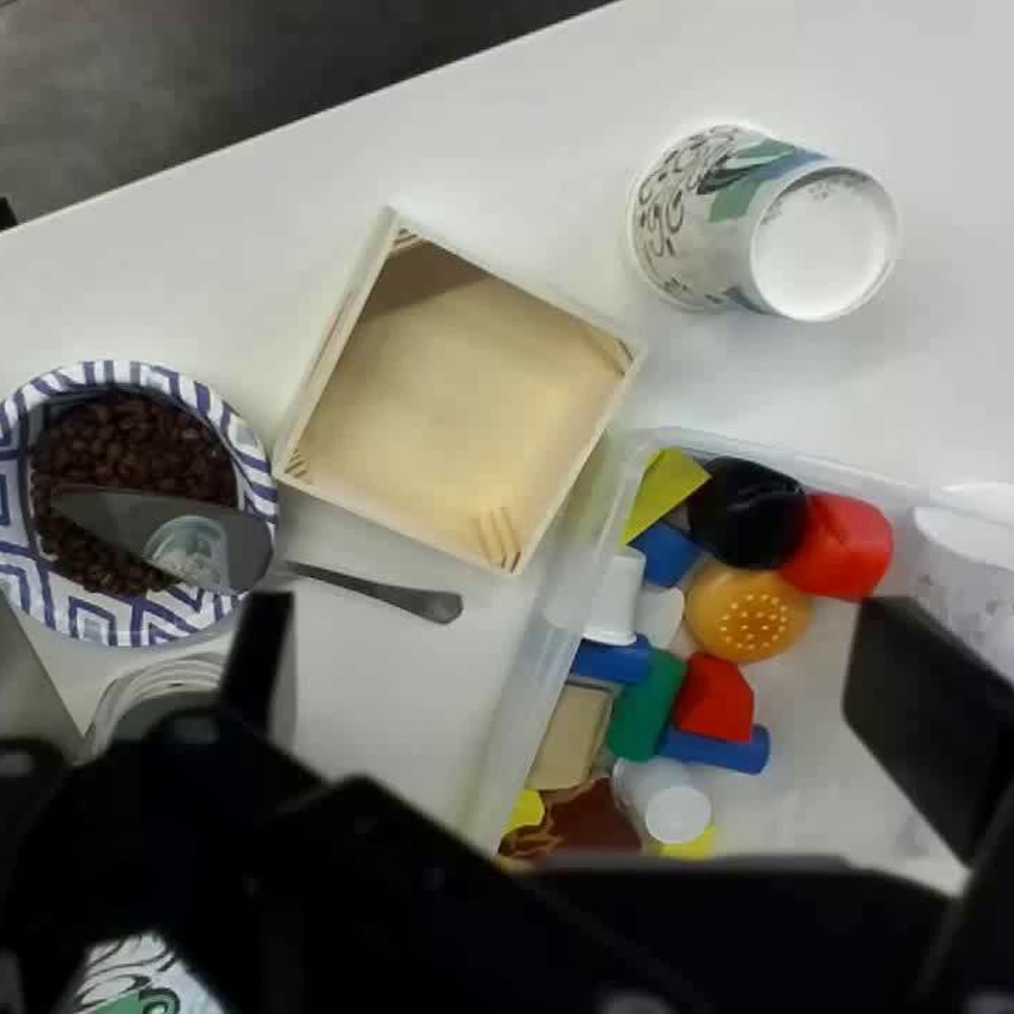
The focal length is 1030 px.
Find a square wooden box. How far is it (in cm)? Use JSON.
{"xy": [458, 402], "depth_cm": 53.2}
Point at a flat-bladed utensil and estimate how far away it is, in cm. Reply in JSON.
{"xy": [199, 542], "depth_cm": 53.0}
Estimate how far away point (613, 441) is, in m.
0.537
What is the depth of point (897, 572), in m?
0.559
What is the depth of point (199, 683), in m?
0.583
